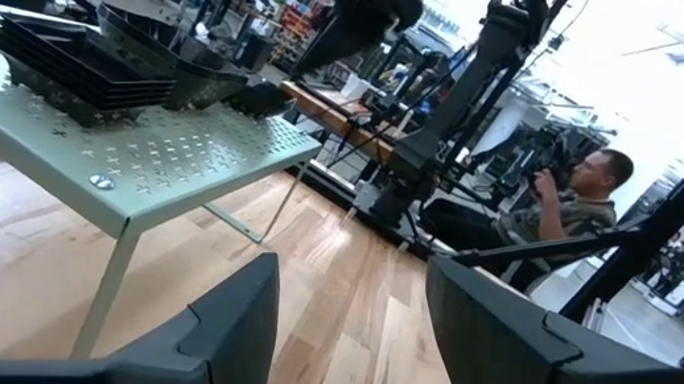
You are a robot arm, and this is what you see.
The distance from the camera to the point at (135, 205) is 7.1 in.
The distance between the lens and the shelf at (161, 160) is 9.1 in.
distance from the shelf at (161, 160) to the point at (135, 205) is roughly 2.2 in
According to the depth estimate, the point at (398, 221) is 30.6 in from the camera.
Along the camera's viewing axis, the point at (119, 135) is 9.1 in out.
